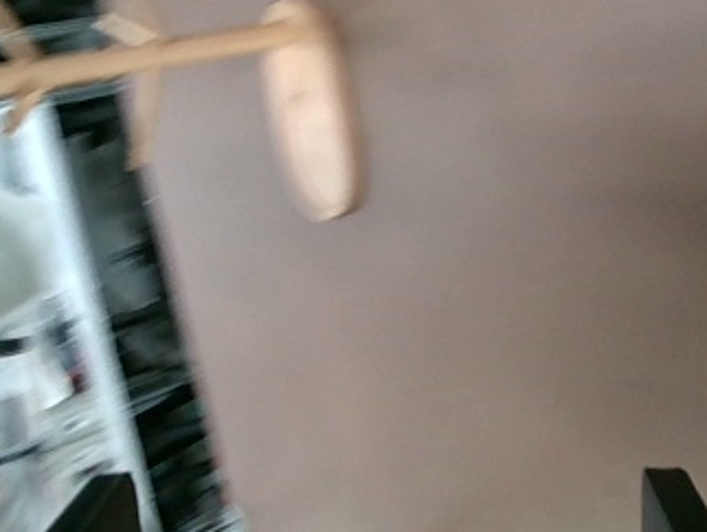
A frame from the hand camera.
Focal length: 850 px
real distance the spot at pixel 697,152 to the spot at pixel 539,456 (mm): 315
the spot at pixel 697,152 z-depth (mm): 440
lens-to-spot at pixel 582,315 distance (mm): 570
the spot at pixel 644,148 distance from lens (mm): 472
